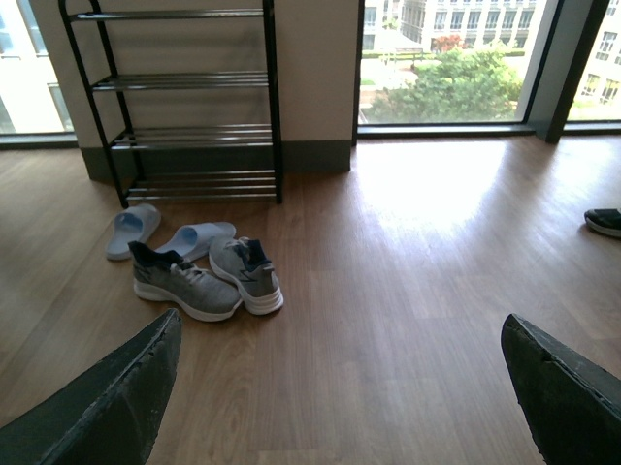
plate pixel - No plate in view.
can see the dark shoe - Y.
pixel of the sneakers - [183, 285]
